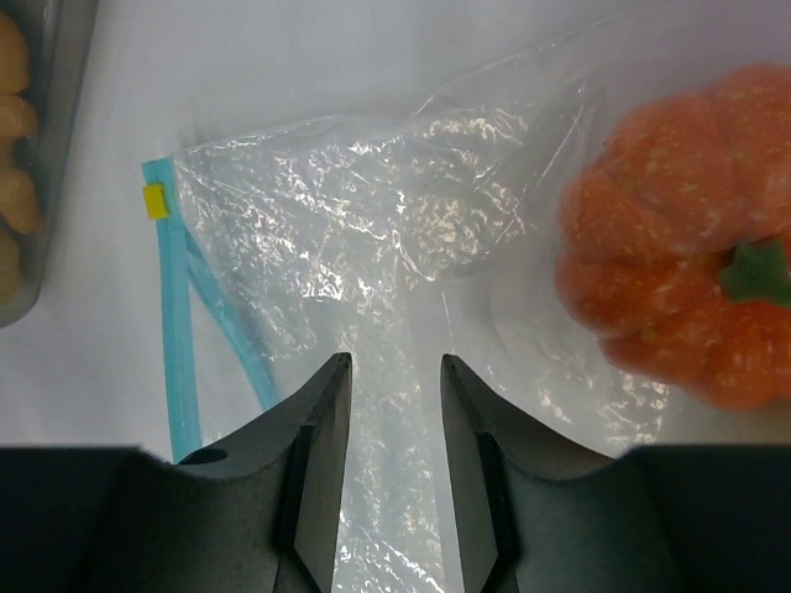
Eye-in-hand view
How close are the fingertips to the zip-top bag seen at [371, 222], distance-wise in centimeters? Answer: It measures 6.9 cm.
